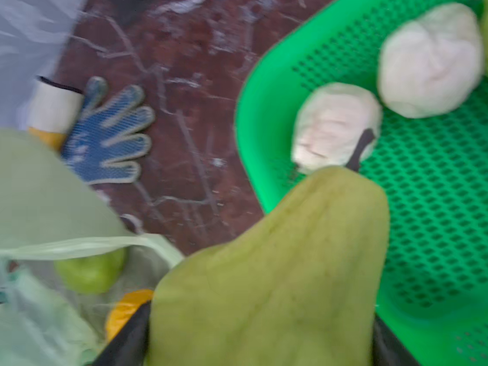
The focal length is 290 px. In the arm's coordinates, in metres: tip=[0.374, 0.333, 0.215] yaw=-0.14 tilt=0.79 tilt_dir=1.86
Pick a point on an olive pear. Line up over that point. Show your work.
Olive pear: pixel (270, 293)
Spot straight below the gripper: (254, 315)
Offset right in the image: about 0.011 m
Offset up in the image: about 0.010 m
Image right, in the arm's axes = (cos(yaw), sin(yaw)) = (cos(-0.14), sin(-0.14)) = (0.990, -0.140)
Image up, in the arm's axes = (-sin(yaw), cos(yaw)) = (0.140, 0.990)
Move = offset right * image right + offset up * image up = 0.011 * (0.990, -0.140) + 0.010 * (0.140, 0.990) = (0.012, 0.008) m
New position = tip + move = (0.374, 0.333) + (0.012, 0.008) = (0.386, 0.341) m
Length of the move = sqrt(0.012^2 + 0.008^2) = 0.014 m
Lined up before moving (within 0.02 m)? 0.014 < 0.02, so yes
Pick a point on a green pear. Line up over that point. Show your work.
Green pear: pixel (91, 270)
Spot straight below the gripper: (254, 315)
Offset right in the image: about -0.257 m
Offset up in the image: about -0.019 m, after correcting for the viewing angle (in raw pixels, the point is above the landing spot)
Image right, in the arm's axes = (cos(yaw), sin(yaw)) = (cos(-0.14), sin(-0.14)) = (0.990, -0.140)
Image up, in the arm's axes = (-sin(yaw), cos(yaw)) = (0.140, 0.990)
Move = offset right * image right + offset up * image up = -0.257 * (0.990, -0.140) + (-0.019) * (0.140, 0.990) = (-0.257, 0.017) m
New position = tip + move = (0.374, 0.333) + (-0.257, 0.017) = (0.117, 0.350) m
Length of the move = sqrt((-0.257)^2 + 0.017^2) = 0.258 m
Lined up before moving (within 0.02 m)? 0.258 >= 0.02, so no
